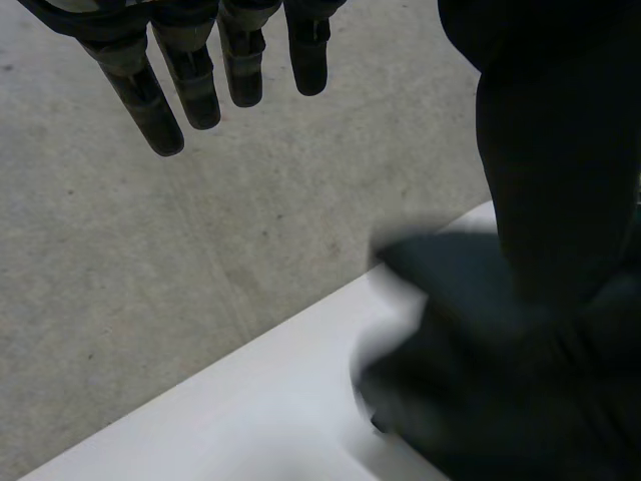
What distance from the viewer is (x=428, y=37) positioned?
2.791ft

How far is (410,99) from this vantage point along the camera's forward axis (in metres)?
0.825

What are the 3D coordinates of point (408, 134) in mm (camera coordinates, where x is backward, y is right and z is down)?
(-822, 181, -229)

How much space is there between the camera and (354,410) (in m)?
0.372

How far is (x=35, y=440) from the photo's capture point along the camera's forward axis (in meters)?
0.514

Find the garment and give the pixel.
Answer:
[521,381]

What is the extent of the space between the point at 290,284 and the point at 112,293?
0.279 m

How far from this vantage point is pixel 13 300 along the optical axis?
50.5 cm

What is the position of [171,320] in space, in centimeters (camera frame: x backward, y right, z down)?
(-59.8, -22.8, 11.6)

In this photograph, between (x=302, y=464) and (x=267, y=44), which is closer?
(x=302, y=464)

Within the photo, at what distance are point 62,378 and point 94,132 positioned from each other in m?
0.341

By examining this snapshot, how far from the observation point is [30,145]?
20.24 inches

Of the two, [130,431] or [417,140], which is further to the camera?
[417,140]

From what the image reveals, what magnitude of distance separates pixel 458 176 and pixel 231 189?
1.722 ft

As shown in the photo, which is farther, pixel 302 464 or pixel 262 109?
pixel 262 109

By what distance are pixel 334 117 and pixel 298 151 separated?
0.102 m

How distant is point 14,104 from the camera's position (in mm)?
506

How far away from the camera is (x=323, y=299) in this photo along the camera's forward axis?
28.26 inches
